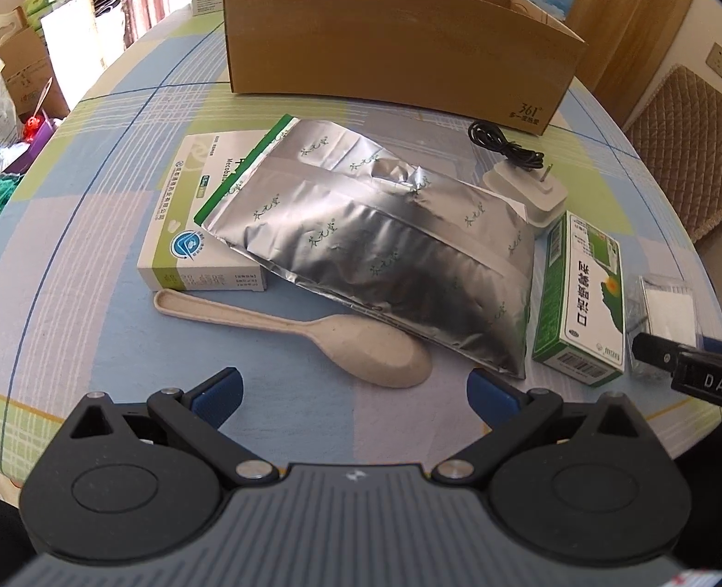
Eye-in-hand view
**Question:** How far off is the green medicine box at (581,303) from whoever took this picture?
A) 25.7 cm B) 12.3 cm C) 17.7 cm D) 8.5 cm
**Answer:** C)

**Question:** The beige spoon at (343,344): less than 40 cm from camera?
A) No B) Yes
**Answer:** B)

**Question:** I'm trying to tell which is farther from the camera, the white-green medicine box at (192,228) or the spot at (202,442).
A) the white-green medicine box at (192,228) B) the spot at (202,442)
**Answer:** A)

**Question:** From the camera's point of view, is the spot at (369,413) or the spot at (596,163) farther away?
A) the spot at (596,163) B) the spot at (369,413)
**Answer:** A)

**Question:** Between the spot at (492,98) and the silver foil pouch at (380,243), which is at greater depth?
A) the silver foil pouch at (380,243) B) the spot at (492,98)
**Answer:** B)

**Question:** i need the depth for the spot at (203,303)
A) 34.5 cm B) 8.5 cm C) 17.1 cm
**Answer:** C)

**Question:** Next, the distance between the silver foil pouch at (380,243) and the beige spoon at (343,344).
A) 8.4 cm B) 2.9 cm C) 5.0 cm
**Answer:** C)

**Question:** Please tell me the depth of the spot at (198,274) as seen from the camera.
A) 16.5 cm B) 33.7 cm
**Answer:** A)

